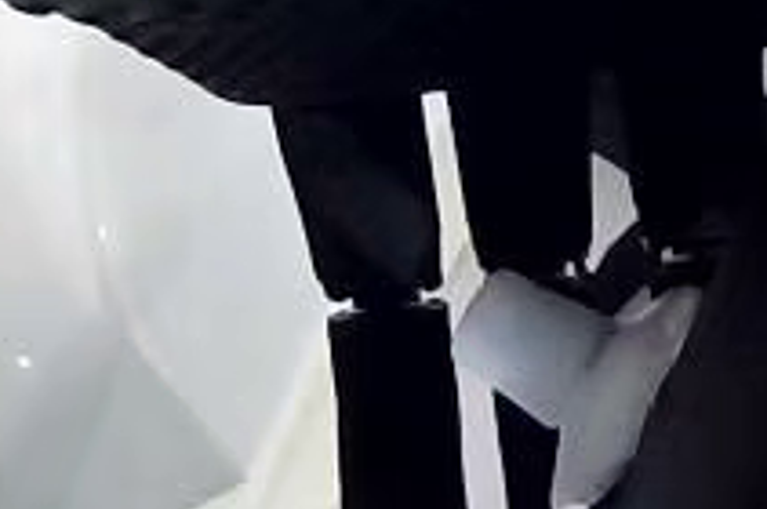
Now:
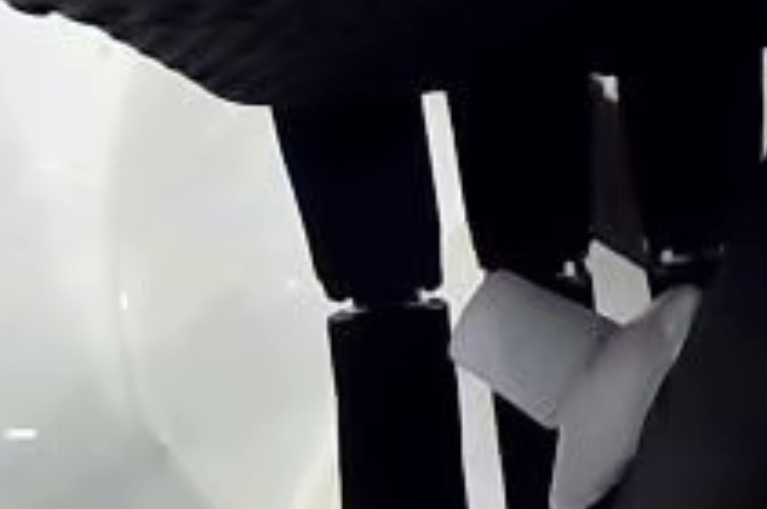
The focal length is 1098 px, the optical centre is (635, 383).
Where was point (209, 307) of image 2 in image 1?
[177, 213]
